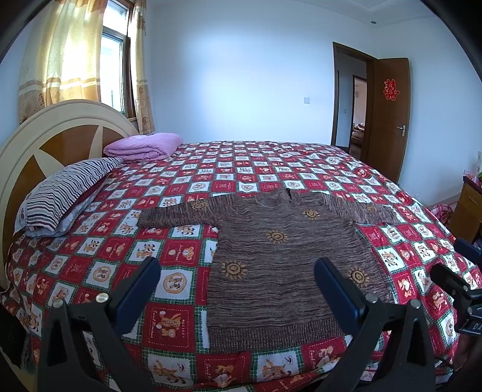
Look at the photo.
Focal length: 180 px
The breadth of the small yellow sun motif @ <233, 270> is about 5.4 centimetres.
The striped pillow sits 58.1 centimetres from the camera.
The small yellow sun motif @ <233, 270> and the brown sweater differ in depth, and the closer of them is the brown sweater.
